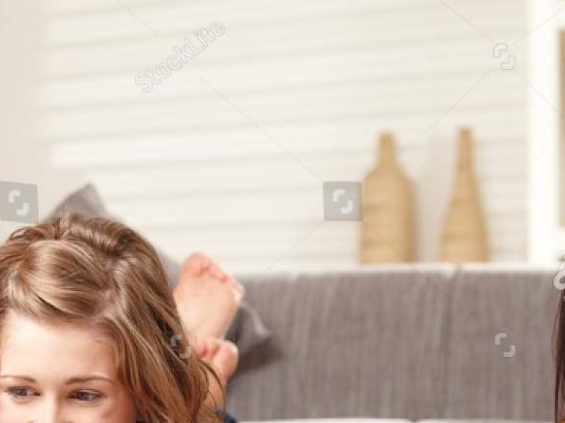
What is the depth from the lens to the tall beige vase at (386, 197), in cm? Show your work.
Edge pixels: (387, 132), (386, 263)
True size across the line of sight ≈ 26.4 cm
Size in the image = √((387 - 386)² + (263 - 132)²) = 131 px
Focal length ≈ 3390 px
Depth = focal length · true size / size in the image = 3390 · 26.4 / 131 = 683.2 cm
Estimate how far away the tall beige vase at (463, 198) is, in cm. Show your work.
Edge pixels: (463, 127), (463, 263)
True size across the line of sight ≈ 27.2 cm
Size in the image = 263 - 127 = 136 px
Depth = focal length · true size / size in the image = 3390 · 27.2 / 136 = 678.0 cm
